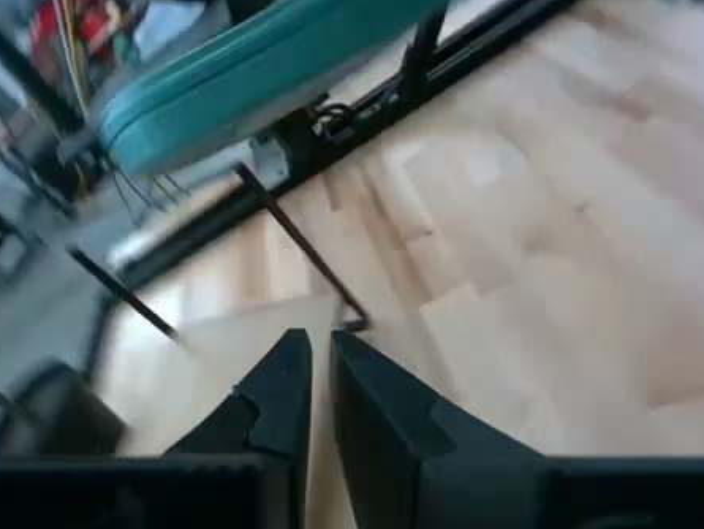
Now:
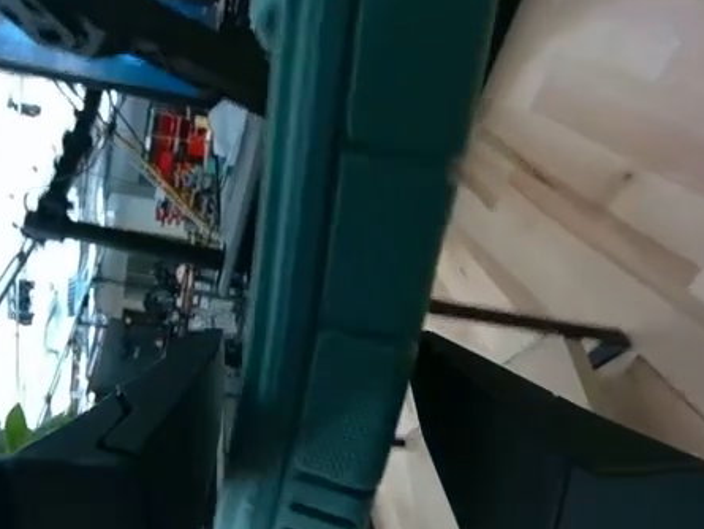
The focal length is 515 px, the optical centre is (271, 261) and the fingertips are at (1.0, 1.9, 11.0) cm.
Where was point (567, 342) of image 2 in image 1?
[338, 302]
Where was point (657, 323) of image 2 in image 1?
[391, 321]
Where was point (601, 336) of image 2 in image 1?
[360, 313]
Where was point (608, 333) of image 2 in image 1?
[362, 314]
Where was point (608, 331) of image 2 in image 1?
[363, 312]
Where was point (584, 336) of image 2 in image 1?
[351, 306]
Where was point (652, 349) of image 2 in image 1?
[380, 334]
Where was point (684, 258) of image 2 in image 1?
[427, 290]
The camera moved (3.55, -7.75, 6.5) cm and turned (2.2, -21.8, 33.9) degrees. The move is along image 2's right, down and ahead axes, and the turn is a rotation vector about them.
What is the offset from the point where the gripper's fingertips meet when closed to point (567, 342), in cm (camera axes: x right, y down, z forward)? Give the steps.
Match in image 1: (338, 302)
Lens distortion: small
With the camera's turn undone = (338, 302) rotated by (-2.2, 21.8, -33.9) degrees = (567, 215)
Disparity in y = 215 - 342 = -127 px
Pixels from centre = 215 - 261 = -46 px
Depth = (focal length * move down - pixels from centre * move ahead) / disparity = (515 * (-7.75) - (-46) * 6.5) / (-127) = (-3991.25 - (-299)) / (-127) = -3692.25 / (-127) = 29.1 cm
Right of the camera: about 16.9 cm
Down from the camera: about 4.6 cm
Offset = (right, down, depth) - fingertips = (16.9, 4.6, 29.1) - (1.0, 1.9, 11.0) = (15.9, 2.7, 18.1) cm
Would the fingertips close on that exact spot? no
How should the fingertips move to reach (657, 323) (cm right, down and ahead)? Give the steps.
Match in image 1: (391, 321)
Lens distortion: small
With the camera's turn undone = (391, 321) rotated by (-2.2, 21.8, -33.9) degrees = (642, 197)
Disparity in y = 197 - 323 = -126 px
Pixels from centre = 197 - 261 = -64 px
Depth = (focal length * move down - pixels from centre * move ahead) / disparity = (515 * (-7.75) - (-64) * 6.5) / (-126) = (-3991.25 - (-416)) / (-126) = -3575.25 / (-126) = 28.4 cm
Right of the camera: about 21.6 cm
Down from the camera: about 3.5 cm
Offset = (right, down, depth) - fingertips = (21.6, 3.5, 28.4) - (1.0, 1.9, 11.0) = (20.6, 1.6, 17.4) cm
Would the fingertips close on that exact spot? no
